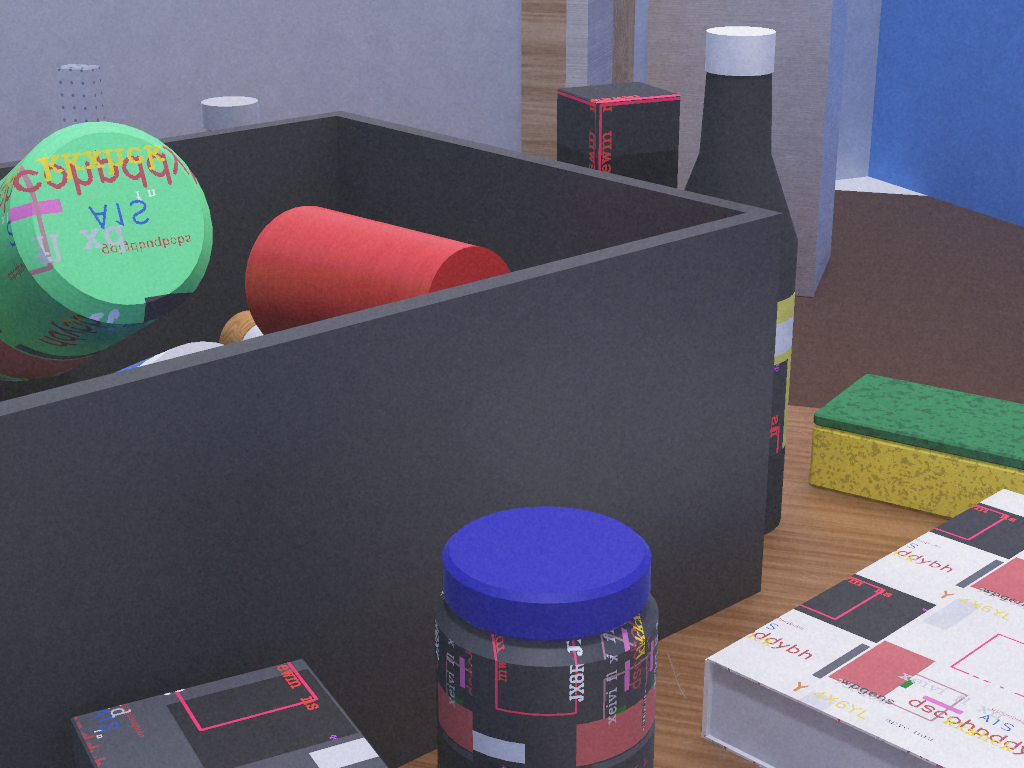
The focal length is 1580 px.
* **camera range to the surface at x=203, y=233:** 0.601 meters
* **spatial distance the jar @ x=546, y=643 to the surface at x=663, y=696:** 0.191 meters
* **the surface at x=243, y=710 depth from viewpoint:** 0.462 meters
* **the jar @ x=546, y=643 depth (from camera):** 0.435 meters
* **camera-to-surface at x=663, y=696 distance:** 0.614 meters
